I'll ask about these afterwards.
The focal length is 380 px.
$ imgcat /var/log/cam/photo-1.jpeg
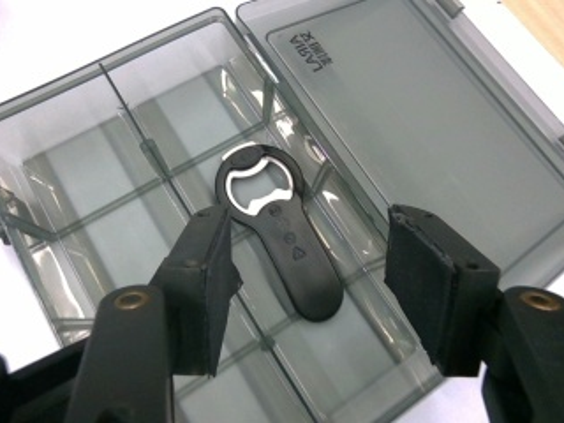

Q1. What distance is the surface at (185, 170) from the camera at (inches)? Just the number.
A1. 8.0

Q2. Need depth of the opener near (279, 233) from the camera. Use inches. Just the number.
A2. 7.4

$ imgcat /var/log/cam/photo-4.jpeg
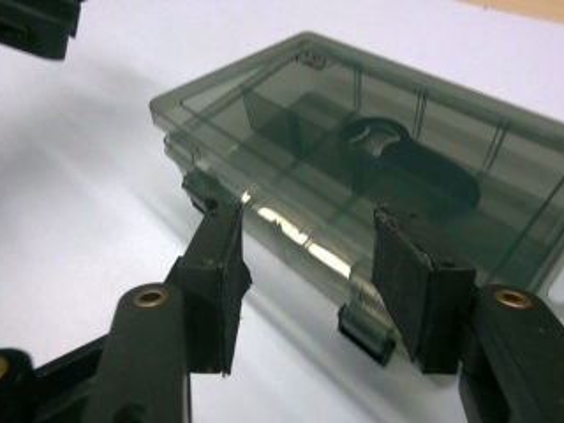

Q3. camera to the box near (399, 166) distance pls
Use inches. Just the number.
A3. 9.3

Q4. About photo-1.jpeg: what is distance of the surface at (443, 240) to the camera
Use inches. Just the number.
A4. 3.2

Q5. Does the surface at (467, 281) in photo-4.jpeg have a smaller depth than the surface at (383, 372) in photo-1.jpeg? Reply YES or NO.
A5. YES.

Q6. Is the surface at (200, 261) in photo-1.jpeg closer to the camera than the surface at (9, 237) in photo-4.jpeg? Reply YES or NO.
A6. YES.

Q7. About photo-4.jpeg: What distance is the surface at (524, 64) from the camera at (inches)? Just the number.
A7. 11.5

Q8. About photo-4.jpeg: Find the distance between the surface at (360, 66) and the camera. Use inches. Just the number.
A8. 9.9

